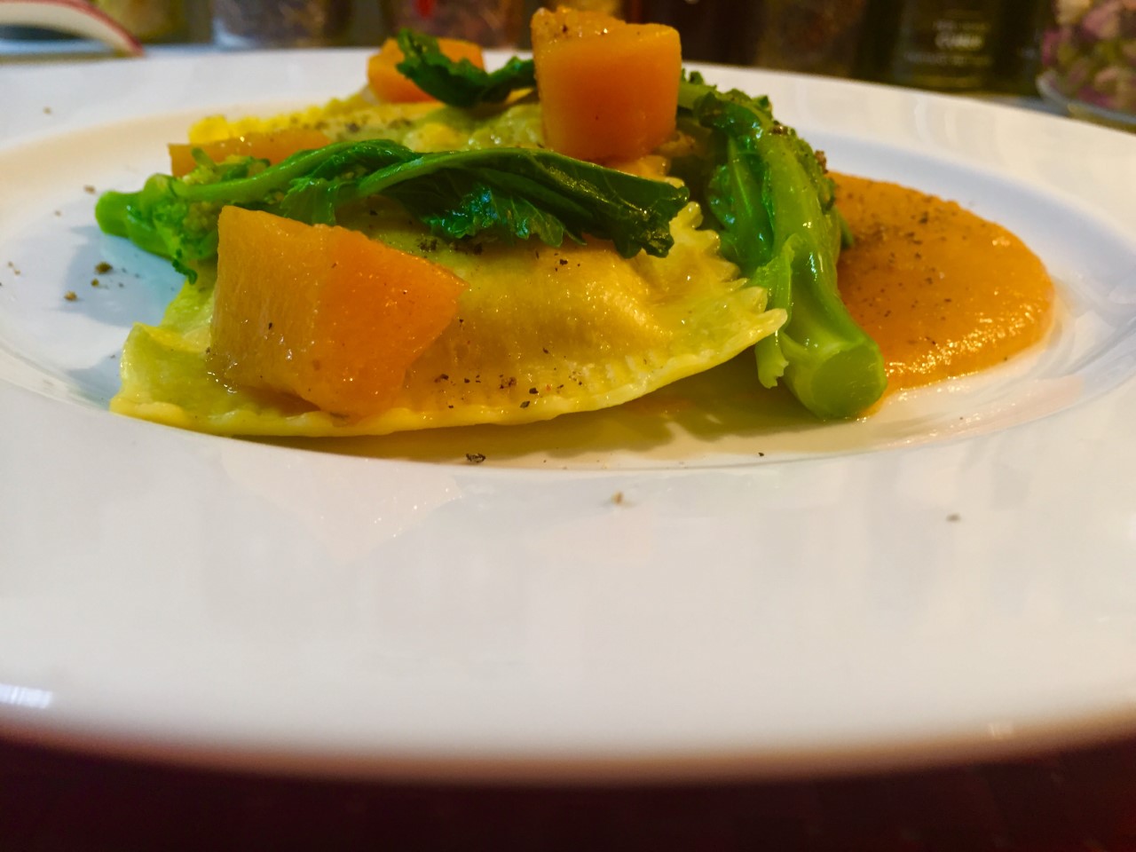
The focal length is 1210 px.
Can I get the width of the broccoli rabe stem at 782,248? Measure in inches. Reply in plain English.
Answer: The real width of the broccoli rabe stem at 782,248 is roughly 0.6 inches.
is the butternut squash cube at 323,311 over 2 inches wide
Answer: No
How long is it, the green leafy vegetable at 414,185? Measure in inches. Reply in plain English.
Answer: Along its longest axis, the green leafy vegetable at 414,185 measures 3.2 inches.
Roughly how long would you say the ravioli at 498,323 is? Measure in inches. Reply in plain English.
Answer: In real life, the ravioli at 498,323 is about 3.5 inches long.
